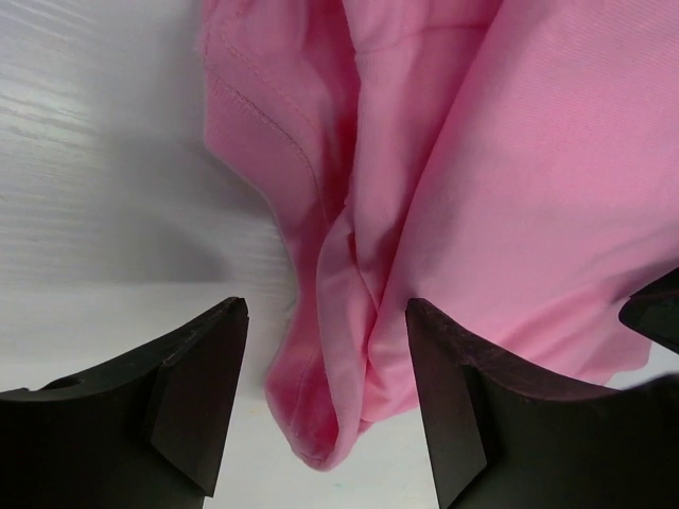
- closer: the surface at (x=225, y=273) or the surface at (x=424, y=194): surface at (x=424, y=194)
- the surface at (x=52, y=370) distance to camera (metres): 0.158
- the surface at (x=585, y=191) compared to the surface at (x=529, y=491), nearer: surface at (x=529, y=491)
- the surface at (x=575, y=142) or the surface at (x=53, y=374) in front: surface at (x=575, y=142)
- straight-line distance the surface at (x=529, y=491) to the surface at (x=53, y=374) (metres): 0.171
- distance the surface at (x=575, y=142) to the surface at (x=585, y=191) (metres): 0.022
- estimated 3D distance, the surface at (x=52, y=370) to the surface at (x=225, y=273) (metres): 0.077
